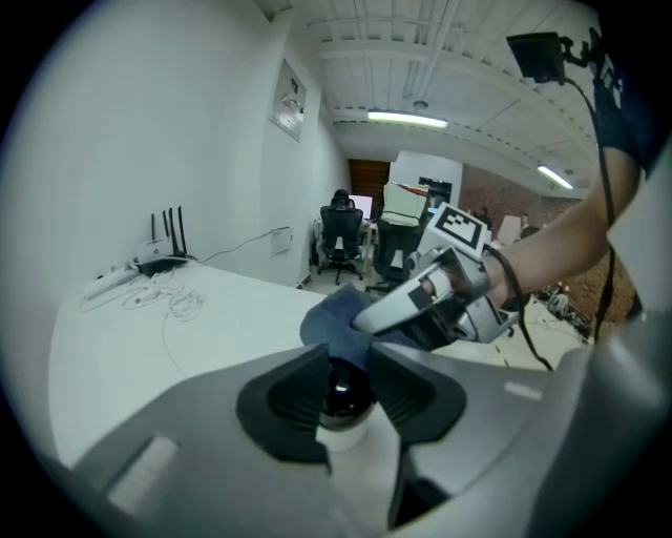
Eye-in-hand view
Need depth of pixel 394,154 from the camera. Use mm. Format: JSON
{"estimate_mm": 3237}

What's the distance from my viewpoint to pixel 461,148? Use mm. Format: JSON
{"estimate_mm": 2383}

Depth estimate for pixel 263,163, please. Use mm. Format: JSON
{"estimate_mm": 856}

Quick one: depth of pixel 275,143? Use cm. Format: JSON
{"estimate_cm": 90.7}

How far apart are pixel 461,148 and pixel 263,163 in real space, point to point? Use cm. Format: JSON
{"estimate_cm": 384.0}

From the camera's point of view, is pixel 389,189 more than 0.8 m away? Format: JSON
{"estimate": true}

